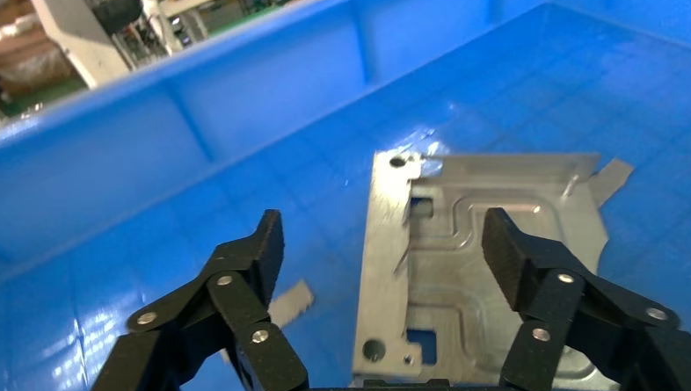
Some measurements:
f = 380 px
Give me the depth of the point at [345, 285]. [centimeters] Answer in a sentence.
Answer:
In this image, the depth of the point at [345, 285] is roughly 29.6 cm.
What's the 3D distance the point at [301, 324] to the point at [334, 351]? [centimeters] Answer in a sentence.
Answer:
The point at [334, 351] lies at a distance from the point at [301, 324] of about 3.3 cm.
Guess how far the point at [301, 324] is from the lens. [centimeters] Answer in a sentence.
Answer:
The distance from the camera to the point at [301, 324] is 27.9 cm.
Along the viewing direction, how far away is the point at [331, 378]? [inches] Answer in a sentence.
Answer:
The point at [331, 378] has a depth from the camera of 9.8 in.
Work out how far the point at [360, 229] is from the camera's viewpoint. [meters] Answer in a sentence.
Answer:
The z-distance from the camera to the point at [360, 229] is 0.332 m.
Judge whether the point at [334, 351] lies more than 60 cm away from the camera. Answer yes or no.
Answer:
no
